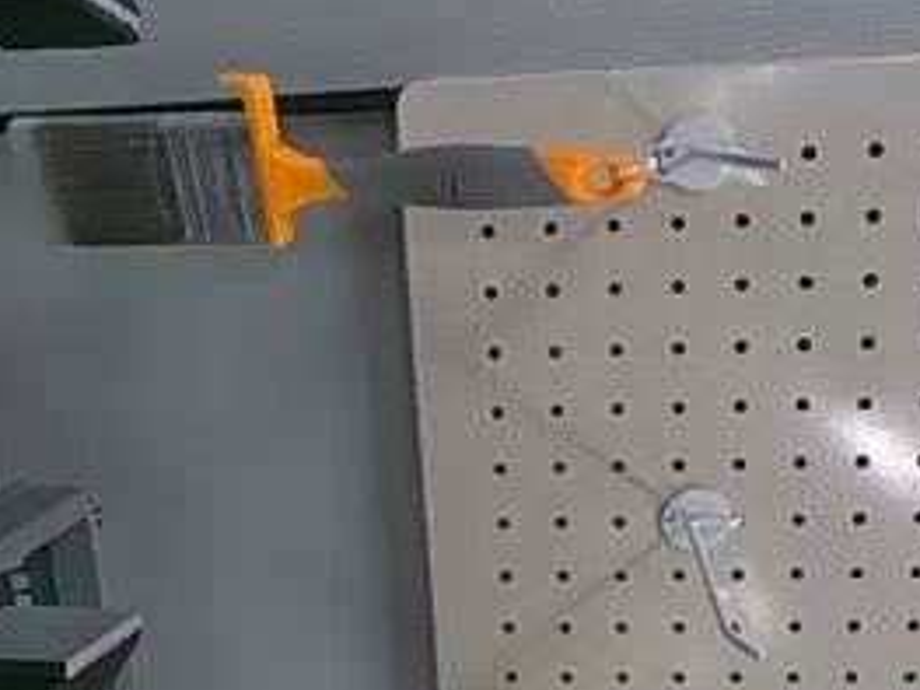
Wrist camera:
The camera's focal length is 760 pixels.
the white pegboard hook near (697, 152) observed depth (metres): 0.319
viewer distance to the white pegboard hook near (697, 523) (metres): 0.365
